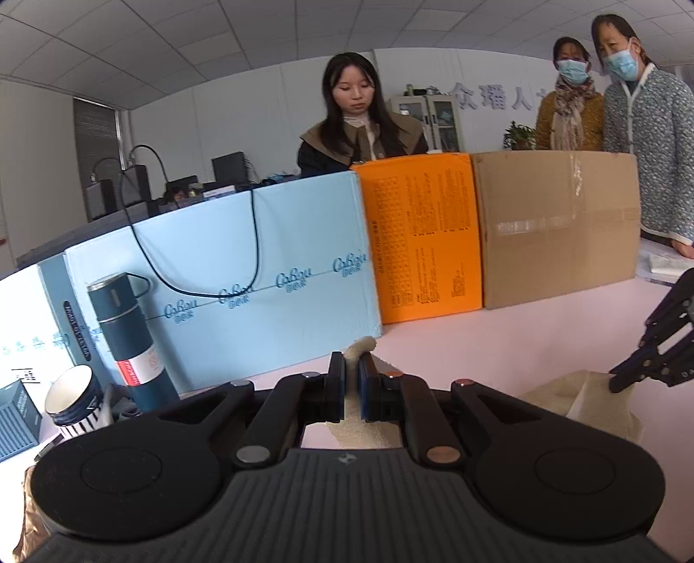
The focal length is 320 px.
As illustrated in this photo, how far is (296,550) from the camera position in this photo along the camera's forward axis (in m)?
0.036

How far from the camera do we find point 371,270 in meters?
0.513

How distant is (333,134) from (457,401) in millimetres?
1081

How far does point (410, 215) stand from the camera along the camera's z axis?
1.741 feet

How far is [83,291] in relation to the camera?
0.369 metres

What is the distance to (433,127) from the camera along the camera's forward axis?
3.432 metres

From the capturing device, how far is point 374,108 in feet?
3.337

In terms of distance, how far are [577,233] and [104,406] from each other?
86.9 centimetres

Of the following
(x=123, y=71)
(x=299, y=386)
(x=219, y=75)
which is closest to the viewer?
(x=299, y=386)

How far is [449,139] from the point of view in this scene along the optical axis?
348.7 centimetres

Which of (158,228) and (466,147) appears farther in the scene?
(466,147)

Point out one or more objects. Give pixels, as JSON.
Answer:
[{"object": "striped cup", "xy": [73, 402]}]

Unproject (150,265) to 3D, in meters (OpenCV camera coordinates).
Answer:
(-0.275, -0.026, 0.394)

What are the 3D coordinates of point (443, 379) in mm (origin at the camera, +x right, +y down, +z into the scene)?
(129, 129, 411)

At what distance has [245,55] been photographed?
2880 millimetres

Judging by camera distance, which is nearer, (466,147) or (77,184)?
(77,184)

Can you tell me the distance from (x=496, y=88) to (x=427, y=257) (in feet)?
14.912

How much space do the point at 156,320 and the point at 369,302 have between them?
0.336 m
